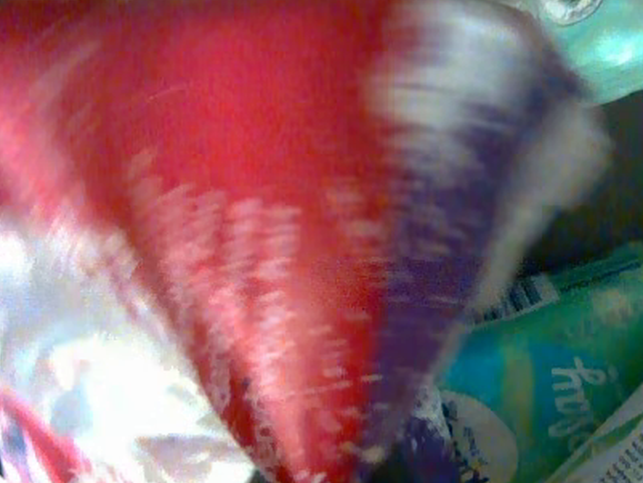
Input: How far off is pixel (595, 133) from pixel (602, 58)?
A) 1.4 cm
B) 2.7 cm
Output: B
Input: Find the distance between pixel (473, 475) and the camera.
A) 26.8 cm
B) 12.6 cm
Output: B
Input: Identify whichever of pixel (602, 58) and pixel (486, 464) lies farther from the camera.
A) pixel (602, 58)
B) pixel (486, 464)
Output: B
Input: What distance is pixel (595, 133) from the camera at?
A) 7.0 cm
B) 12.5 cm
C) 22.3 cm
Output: B
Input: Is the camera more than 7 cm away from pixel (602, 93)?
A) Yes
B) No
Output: A
